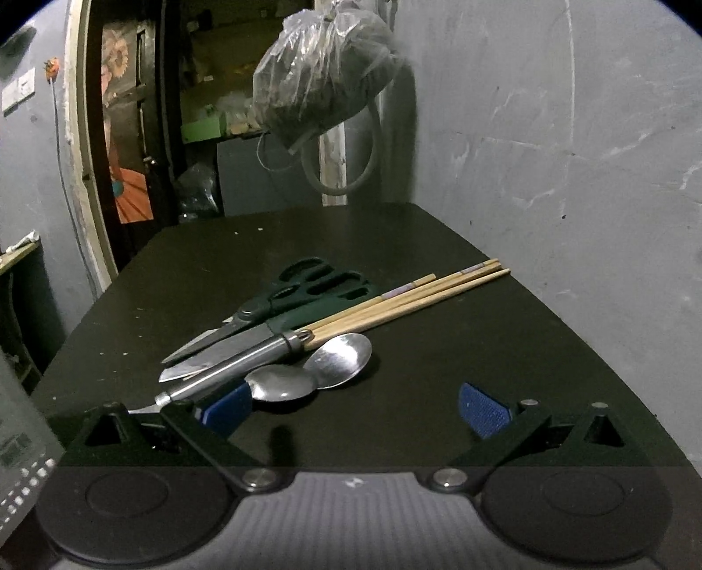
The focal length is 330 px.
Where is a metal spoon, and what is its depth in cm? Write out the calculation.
Location: (342, 357)
Edge pixels: (316, 378), (367, 338)
Size in pixels = √((367 − 316)² + (378 − 338)²) = 65 px
Actual size ≈ 4.1 cm
Depth = focal length × actual size ÷ size in pixels = 330 × 4.1 ÷ 65 = 20.8 cm
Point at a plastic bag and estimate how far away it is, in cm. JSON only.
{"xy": [327, 62], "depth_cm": 39.2}
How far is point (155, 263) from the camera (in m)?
0.386
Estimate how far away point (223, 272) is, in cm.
34.7
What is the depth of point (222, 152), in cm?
101.7
